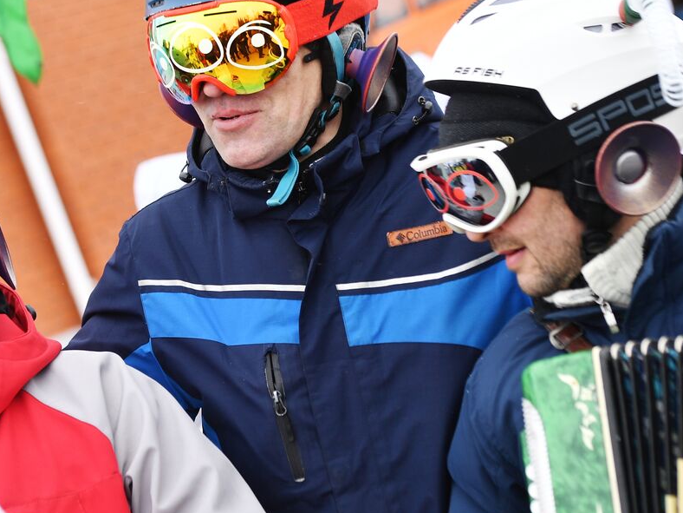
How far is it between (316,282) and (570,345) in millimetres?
633

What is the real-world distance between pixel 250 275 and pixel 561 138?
84 centimetres

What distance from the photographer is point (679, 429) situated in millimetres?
1962

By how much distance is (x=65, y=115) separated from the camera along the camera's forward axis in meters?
6.08

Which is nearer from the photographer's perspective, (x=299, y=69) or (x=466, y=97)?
(x=466, y=97)

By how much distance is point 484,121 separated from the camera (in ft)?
7.36

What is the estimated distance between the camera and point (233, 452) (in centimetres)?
258

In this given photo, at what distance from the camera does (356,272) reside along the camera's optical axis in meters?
2.55

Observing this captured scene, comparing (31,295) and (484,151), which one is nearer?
(484,151)

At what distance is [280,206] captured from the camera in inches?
103

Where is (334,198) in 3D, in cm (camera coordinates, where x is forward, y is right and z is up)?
(260, -2, 14)

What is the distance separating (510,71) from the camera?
86.6 inches

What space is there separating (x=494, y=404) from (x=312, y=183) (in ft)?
2.36

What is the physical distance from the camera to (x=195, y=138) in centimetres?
289

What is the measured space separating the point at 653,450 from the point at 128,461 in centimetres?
108

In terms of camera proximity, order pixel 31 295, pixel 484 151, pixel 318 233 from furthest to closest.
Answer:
pixel 31 295 > pixel 318 233 > pixel 484 151

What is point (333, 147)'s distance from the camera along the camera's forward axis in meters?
2.66

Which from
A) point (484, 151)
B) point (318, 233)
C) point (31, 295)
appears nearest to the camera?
point (484, 151)

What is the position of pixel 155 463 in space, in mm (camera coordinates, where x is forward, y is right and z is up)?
(2239, -394, -439)

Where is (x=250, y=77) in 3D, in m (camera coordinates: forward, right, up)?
(2.59, -0.22, 0.43)

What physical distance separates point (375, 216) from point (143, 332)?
675mm

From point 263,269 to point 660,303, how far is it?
93 cm

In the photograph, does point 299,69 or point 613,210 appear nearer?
point 613,210
